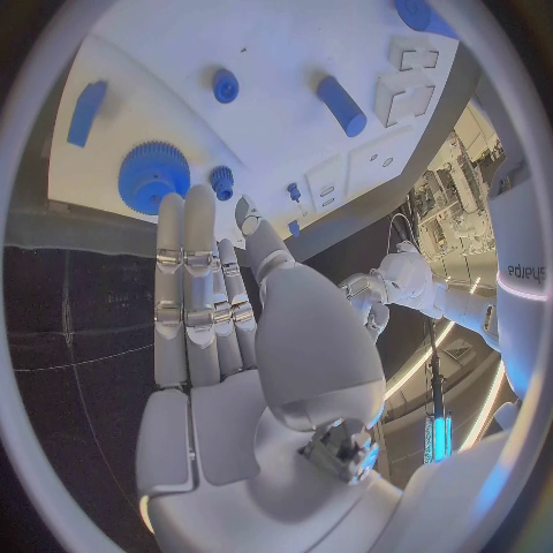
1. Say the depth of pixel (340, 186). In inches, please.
Looks like 8.9 in.
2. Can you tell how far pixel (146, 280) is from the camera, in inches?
23.4 in.
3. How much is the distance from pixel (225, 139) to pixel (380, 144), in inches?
Around 7.9 in.
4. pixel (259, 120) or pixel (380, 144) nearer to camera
Pixel (259, 120) is the nearer one.
